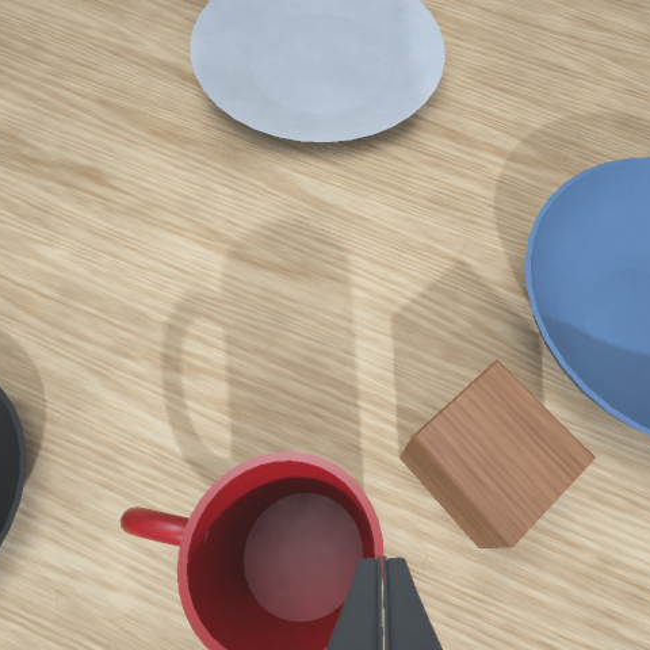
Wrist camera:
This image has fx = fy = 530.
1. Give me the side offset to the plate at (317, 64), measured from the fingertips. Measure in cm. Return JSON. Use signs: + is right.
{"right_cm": -4.3}
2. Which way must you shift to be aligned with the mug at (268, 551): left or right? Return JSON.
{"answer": "left"}
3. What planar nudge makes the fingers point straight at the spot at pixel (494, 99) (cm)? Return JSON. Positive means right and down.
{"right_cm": 9.3, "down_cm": -9.7}
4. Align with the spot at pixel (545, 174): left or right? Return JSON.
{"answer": "right"}
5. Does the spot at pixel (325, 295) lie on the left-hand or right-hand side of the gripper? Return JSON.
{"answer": "left"}
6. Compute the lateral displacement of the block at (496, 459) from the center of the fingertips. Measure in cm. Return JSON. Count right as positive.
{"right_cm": 5.3}
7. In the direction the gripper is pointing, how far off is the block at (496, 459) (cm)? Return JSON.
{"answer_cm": 10.7}
